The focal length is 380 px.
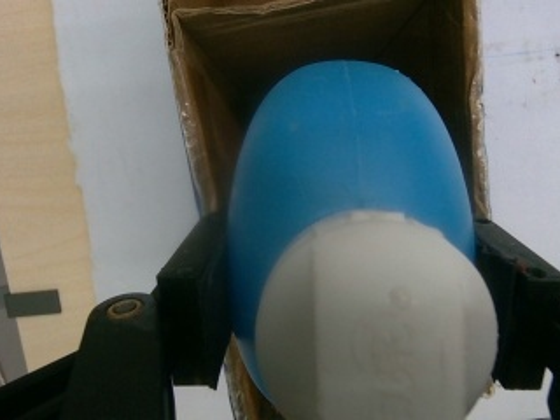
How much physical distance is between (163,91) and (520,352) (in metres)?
0.282

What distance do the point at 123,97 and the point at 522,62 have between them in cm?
30.1

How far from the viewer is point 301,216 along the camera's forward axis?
71 millimetres

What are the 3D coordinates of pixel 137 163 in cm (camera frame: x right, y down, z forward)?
(-10.9, -3.6, 30.0)

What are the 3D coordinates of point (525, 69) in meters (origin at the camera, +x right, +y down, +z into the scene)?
(0.184, -0.106, 0.271)

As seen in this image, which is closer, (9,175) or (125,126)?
(125,126)

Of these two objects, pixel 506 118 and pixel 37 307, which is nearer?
pixel 506 118

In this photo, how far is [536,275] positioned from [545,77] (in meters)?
0.274

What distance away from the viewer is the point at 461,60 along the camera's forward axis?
0.407 feet

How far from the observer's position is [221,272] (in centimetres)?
8.2

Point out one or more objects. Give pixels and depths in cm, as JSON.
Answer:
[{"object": "white cap", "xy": [377, 322], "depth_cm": 5.3}, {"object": "bottle", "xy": [350, 165], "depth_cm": 7.2}]

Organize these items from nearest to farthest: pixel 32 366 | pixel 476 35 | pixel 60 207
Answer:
pixel 476 35 < pixel 60 207 < pixel 32 366

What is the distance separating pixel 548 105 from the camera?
0.898 ft

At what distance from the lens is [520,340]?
0.071m

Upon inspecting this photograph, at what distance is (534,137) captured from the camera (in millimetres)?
277

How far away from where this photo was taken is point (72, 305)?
0.329m

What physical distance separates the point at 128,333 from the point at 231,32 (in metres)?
0.115

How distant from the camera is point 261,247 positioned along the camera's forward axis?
0.075m
